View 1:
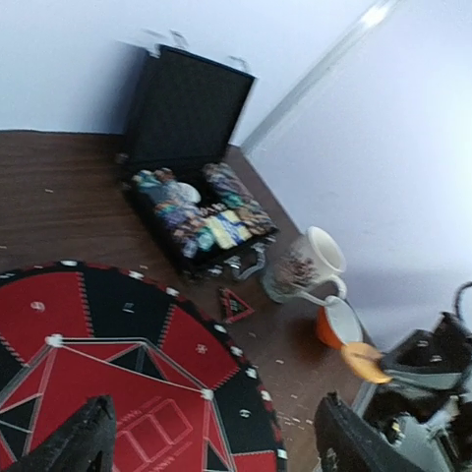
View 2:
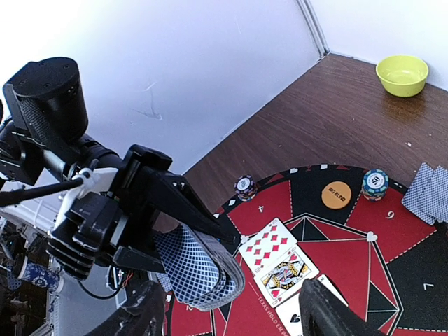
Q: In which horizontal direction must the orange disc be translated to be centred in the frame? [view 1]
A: left
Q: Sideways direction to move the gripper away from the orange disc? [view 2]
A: left
